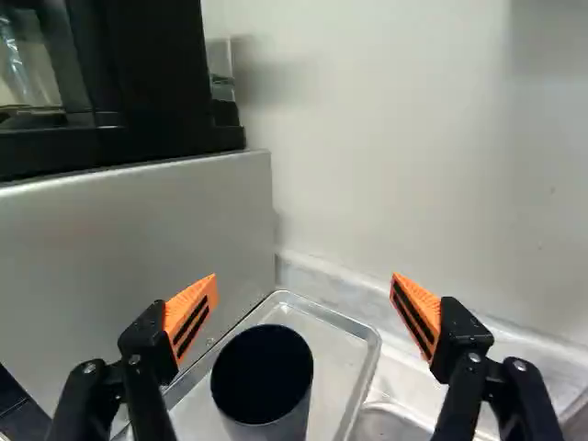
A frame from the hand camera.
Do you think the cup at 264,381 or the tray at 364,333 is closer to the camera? The cup
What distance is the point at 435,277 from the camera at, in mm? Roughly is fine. About 367 mm
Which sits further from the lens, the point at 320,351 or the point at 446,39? The point at 320,351
